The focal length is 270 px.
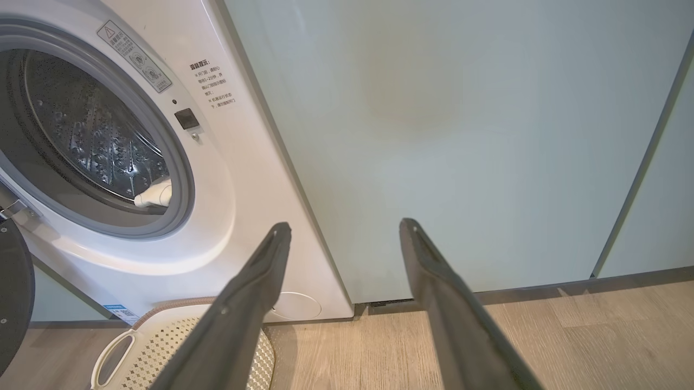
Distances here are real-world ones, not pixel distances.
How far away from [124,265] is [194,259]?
0.147 m

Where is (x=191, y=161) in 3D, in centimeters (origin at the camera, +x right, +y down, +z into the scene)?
(-19.9, -4.3, 34.0)

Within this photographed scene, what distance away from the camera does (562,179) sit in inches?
11.90

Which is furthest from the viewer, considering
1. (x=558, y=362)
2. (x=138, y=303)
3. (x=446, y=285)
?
(x=138, y=303)

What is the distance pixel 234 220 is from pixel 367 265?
0.210 metres

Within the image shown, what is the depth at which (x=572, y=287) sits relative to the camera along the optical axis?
48.3 centimetres

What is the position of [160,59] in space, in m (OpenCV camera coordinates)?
(-0.187, -0.139, 0.262)

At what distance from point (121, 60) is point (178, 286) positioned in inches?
15.87

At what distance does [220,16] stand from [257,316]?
0.257 meters

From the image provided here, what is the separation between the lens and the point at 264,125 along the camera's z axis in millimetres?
283

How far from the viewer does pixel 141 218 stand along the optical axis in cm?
44.2

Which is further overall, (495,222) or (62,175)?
(62,175)

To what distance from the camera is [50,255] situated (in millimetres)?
472

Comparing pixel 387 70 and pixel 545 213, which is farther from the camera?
pixel 545 213

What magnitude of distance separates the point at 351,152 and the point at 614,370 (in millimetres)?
512

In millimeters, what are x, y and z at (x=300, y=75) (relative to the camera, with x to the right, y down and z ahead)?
(-42, -114, 251)

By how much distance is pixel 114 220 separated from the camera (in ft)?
1.429

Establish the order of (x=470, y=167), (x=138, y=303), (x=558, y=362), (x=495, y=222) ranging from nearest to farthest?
(x=470, y=167) → (x=495, y=222) → (x=558, y=362) → (x=138, y=303)

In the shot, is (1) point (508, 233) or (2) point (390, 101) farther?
(1) point (508, 233)

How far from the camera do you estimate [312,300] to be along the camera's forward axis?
486 mm

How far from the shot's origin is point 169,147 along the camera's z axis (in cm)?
32.3

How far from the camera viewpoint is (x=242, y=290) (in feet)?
0.236

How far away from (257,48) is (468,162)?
9.70 inches
